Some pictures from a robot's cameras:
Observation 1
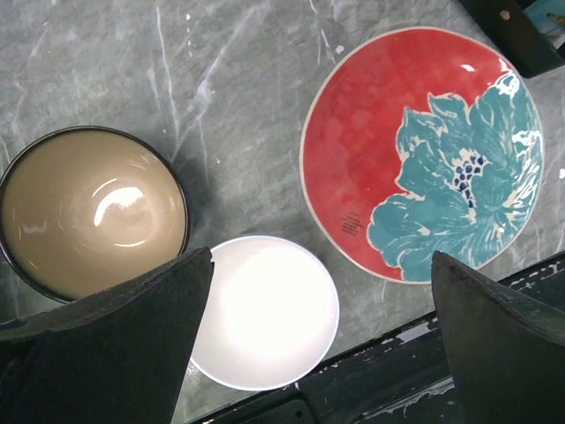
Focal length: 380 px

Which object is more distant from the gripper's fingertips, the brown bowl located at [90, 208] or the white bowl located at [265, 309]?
The brown bowl.
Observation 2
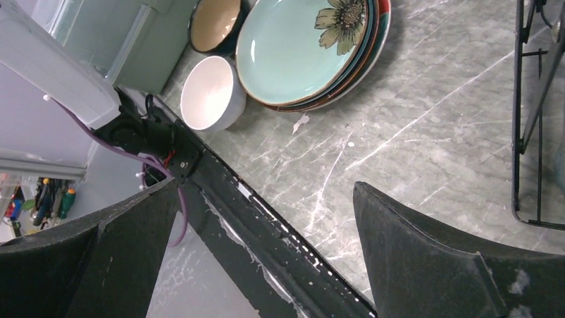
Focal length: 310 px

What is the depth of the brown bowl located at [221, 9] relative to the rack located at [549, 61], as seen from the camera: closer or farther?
Farther.
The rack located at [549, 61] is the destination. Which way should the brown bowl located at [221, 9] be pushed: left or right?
Right.
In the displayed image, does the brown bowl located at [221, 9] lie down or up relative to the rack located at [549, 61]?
Up.
